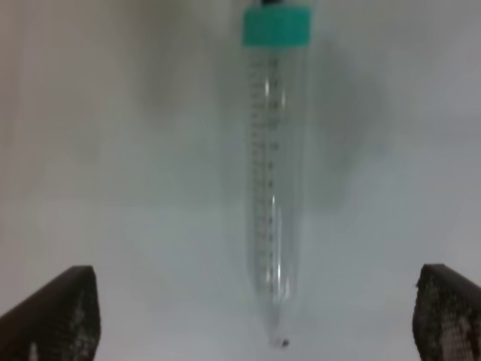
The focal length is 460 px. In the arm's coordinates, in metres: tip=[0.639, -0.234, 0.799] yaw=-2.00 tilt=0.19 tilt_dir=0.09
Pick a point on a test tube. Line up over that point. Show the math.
Test tube: pixel (274, 188)
Spot straight below the gripper: (257, 226)
Offset right in the picture ≈ 0.006 m
Offset up in the picture ≈ 0.015 m
Picture right, in the arm's axes = (cos(yaw), sin(yaw)) = (cos(-2.00), sin(-2.00)) = (-0.416, -0.909)
Picture up, in the arm's axes = (-sin(yaw), cos(yaw)) = (0.909, -0.416)
Move = offset right * picture right + offset up * picture up = 0.006 * (-0.416, -0.909) + 0.015 * (0.909, -0.416) = (0.011, -0.012) m
Target = tip + move = (0.639, -0.234) + (0.011, -0.012) = (0.650, -0.246) m
Length of the move = sqrt(0.011^2 + (-0.012)^2) = 0.016 m
Lined up before the move (within 0.02 m)? 0.016 < 0.02, so yes
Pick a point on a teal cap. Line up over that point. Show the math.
Teal cap: pixel (276, 26)
Spot straight below the gripper: (257, 226)
Offset right in the picture ≈ 0.005 m
Offset up in the picture ≈ 0.071 m
Picture right, in the arm's axes = (cos(yaw), sin(yaw)) = (cos(-2.00), sin(-2.00)) = (-0.416, -0.909)
Picture up, in the arm's axes = (-sin(yaw), cos(yaw)) = (0.909, -0.416)
Move = offset right * picture right + offset up * picture up = 0.005 * (-0.416, -0.909) + 0.071 * (0.909, -0.416) = (0.062, -0.034) m
Target = tip + move = (0.639, -0.234) + (0.062, -0.034) = (0.701, -0.268) m
Length of the move = sqrt(0.062^2 + (-0.034)^2) = 0.071 m
Lined up before the move (within 0.02 m)? 0.071 >= 0.02, so no
